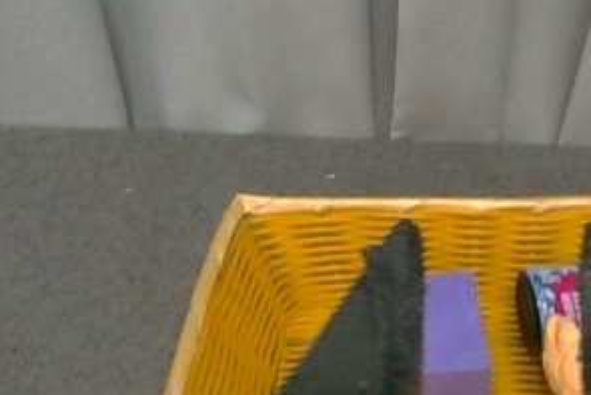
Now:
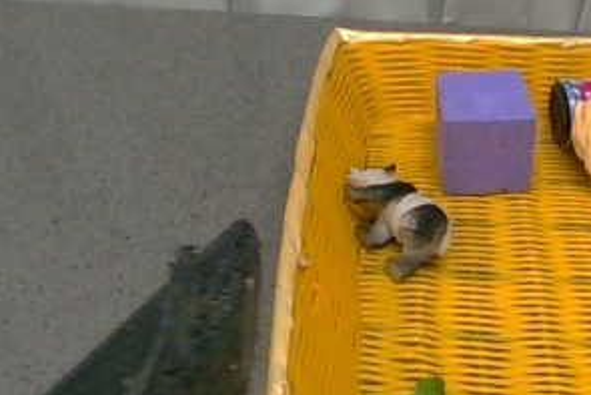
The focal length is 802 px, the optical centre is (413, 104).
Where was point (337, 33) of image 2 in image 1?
[239, 200]
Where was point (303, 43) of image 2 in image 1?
[214, 179]
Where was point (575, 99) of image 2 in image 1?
[548, 307]
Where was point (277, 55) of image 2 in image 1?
[179, 198]
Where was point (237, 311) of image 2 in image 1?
on the gripper
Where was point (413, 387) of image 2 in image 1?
out of view
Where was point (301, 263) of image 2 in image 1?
out of view
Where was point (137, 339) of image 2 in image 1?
on the gripper
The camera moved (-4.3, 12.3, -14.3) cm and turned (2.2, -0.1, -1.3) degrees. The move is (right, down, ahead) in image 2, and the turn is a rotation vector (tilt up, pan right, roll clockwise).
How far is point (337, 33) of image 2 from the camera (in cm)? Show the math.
Match in image 1: (239, 200)
Lens distortion: small
Corrected for the turn = (239, 200) rotated by (-2.2, 0.1, 1.3) degrees = (237, 227)
Parallax in y = 227 - 33 = 194 px
Pixels from centre = 227 - 104 = 123 px
Depth = (focal length * move down - pixels from centre * move ahead) / parallax = (802 * 12.3 - 123 * (-14.3)) / 194 = (9864.6 - (-1758.9)) / 194 = 11623.5 / 194 = 59.9 cm
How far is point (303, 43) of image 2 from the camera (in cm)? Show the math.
Match in image 1: (214, 179)
Lens distortion: small
Corrected for the turn = (214, 179) rotated by (-2.2, 0.1, 1.3) degrees = (213, 206)
Parallax in y = 206 - 43 = 163 px
Pixels from centre = 206 - 104 = 102 px
Depth = (focal length * move down - pixels from centre * move ahead) / parallax = (802 * 12.3 - 102 * (-14.3)) / 163 = (9864.6 - (-1458.6)) / 163 = 11323.2 / 163 = 69.5 cm
